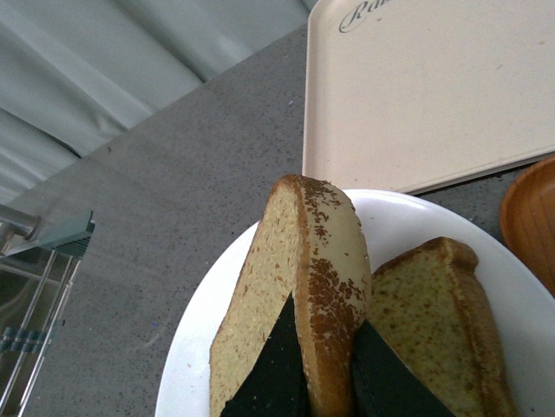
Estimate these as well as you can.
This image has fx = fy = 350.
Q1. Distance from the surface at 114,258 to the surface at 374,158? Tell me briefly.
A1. Approximately 33.9 centimeters.

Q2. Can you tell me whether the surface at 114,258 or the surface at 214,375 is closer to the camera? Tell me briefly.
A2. Should be the surface at 214,375.

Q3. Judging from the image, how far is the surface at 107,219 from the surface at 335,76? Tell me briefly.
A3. ~36.7 centimeters

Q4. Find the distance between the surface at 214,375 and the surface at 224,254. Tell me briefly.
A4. About 8.8 centimeters.

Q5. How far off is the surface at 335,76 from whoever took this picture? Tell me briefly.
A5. Its depth is about 30.1 centimeters.

